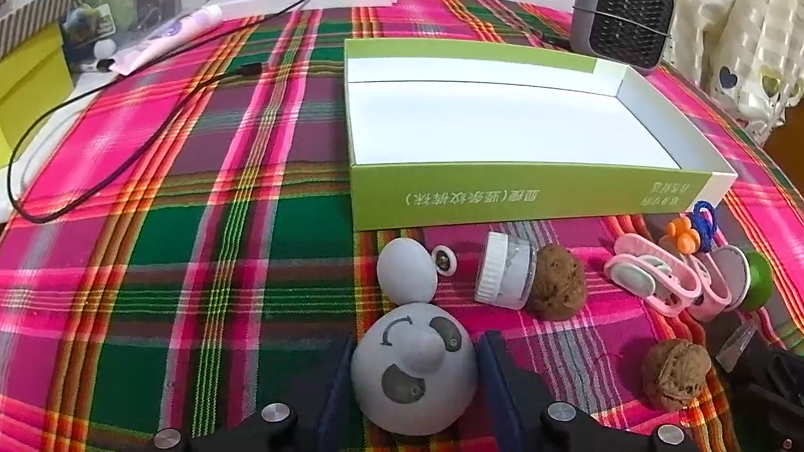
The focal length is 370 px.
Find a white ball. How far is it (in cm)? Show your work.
Pixel: (405, 267)
Edge pixels: (376, 273), (436, 268)
Apparent size = √((436 − 376)² + (273 − 268)²) = 60 px
Real size ≈ 2.1 cm
Depth = focal length × real size / apparent size = 370 × 2.1 / 60 = 12.9 cm
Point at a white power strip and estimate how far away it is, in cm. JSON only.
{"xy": [257, 2], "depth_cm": 36.5}
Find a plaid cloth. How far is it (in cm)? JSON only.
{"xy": [179, 297], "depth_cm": 13.2}
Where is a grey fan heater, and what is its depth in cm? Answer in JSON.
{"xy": [623, 2], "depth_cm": 27.8}
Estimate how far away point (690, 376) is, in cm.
10.2
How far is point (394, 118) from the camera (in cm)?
22.0
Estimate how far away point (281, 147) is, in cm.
19.7
